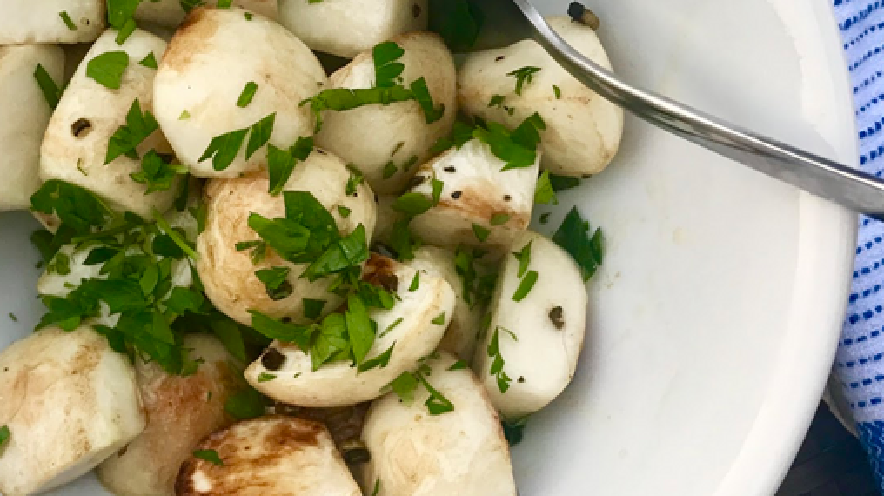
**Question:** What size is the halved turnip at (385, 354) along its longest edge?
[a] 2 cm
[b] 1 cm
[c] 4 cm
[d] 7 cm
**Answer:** [c]

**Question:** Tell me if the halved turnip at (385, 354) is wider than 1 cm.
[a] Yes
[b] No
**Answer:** [a]

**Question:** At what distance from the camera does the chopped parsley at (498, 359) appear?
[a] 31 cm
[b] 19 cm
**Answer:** [a]

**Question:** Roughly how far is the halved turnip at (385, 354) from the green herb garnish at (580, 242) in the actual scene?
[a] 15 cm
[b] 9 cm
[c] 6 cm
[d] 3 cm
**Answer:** [c]

